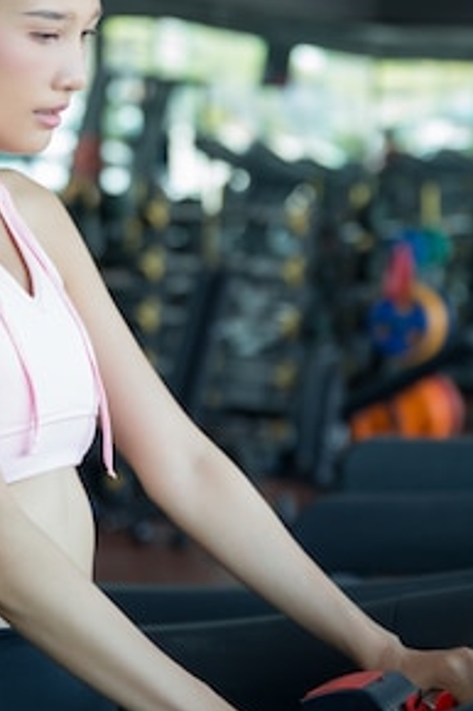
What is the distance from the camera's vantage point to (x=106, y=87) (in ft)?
28.4

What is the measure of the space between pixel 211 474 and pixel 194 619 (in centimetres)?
53

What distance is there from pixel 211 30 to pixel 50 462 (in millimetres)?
8791

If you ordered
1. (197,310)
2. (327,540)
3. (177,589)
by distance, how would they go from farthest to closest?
(197,310) > (327,540) > (177,589)

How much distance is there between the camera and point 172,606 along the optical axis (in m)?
2.14

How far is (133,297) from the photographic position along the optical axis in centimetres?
727

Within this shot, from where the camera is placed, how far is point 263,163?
7.69m

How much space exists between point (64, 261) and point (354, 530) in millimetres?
1035

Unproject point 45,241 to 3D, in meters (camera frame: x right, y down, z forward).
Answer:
(-0.16, -0.09, 1.62)

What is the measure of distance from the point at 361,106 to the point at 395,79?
461 millimetres

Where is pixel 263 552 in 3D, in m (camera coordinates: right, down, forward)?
(0.02, 0.16, 1.66)

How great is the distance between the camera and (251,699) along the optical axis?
185 centimetres

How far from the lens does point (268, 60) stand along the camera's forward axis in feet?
35.0

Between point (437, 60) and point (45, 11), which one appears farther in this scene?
point (437, 60)

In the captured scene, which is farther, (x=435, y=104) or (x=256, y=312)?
(x=435, y=104)

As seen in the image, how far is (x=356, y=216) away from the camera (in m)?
8.71

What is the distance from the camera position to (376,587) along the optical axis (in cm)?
201

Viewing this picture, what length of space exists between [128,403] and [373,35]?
10434mm

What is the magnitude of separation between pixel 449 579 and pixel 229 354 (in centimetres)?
582

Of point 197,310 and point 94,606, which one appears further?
point 197,310

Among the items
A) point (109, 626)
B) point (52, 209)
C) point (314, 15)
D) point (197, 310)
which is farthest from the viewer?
point (314, 15)

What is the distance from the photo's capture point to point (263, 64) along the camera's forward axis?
1069 cm

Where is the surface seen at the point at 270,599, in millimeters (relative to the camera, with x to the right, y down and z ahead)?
(29, 203, 1665)
